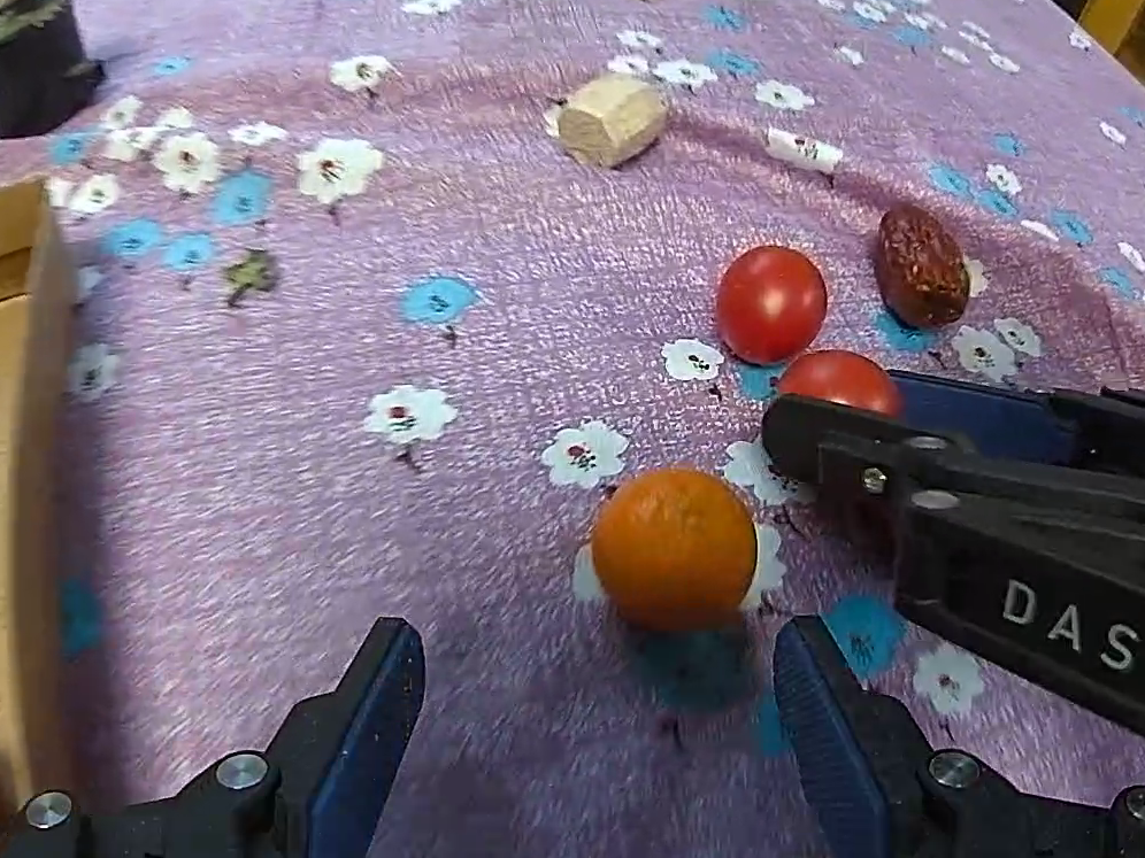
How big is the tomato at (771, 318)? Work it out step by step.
Real size: about 3.1 cm
Edges: (771, 246), (771, 363)
Apparent size = 363 - 246 = 117 px
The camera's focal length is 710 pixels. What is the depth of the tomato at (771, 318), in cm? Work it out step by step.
Depth = focal length * real size / apparent size = 710 * 3.1 / 117 = 18.8 cm
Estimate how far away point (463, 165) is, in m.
0.21
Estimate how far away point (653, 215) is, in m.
0.21
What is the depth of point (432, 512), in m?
0.16
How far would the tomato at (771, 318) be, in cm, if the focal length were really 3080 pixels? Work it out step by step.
Depth = focal length * real size / apparent size = 3080 * 3.1 / 117 = 81.6 cm
